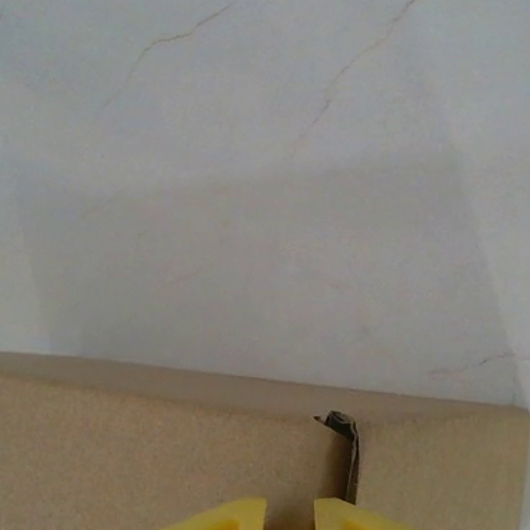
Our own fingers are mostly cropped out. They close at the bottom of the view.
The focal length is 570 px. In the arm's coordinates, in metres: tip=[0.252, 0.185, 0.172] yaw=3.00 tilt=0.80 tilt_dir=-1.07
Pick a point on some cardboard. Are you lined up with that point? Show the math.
Cardboard: at (5, 467)
Going straight down, the gripper lands at: (293, 526)
Offset right in the picture ≈ -0.086 m
Offset up in the picture ≈ 0.004 m
Picture right, in the arm's axes = (cos(yaw), sin(yaw)) = (cos(3.00), sin(3.00)) = (-0.990, 0.141)
Picture up, in the arm's axes = (-sin(yaw), cos(yaw)) = (-0.141, -0.990)
Move = offset right × picture right + offset up × picture up = -0.086 × (-0.990, 0.141) + 0.004 × (-0.141, -0.990) = (0.085, -0.016) m
New position = tip + move = (0.252, 0.185) + (0.085, -0.016) = (0.337, 0.169) m
Length of the move = √(0.085² + (-0.016)²) = 0.086 m
Lined up (within 0.02 m)? 0.086 ≥ 0.02, so no
